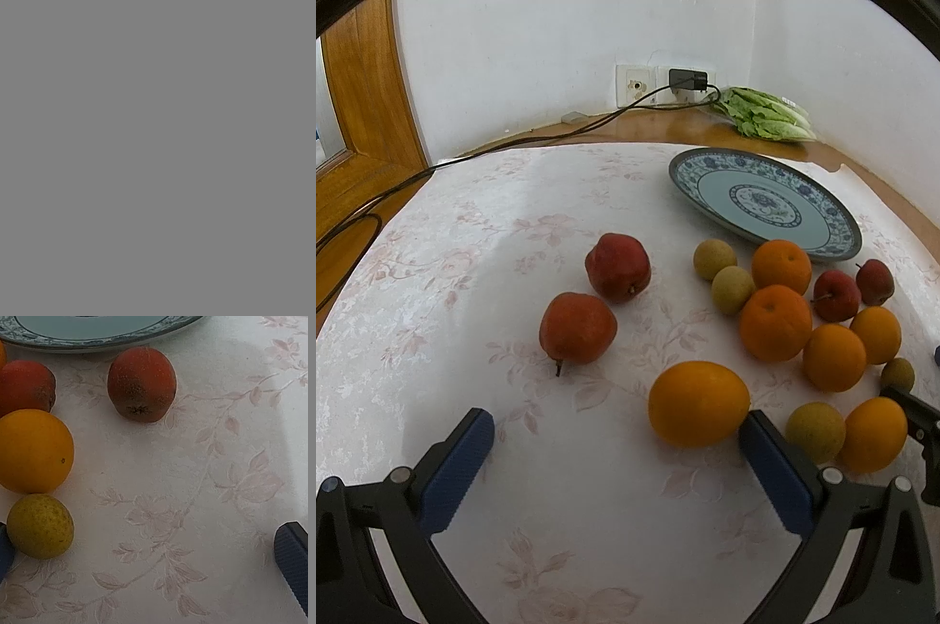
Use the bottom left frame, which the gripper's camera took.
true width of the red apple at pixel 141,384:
3.0 centimeters
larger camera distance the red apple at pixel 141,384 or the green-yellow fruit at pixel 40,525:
the red apple
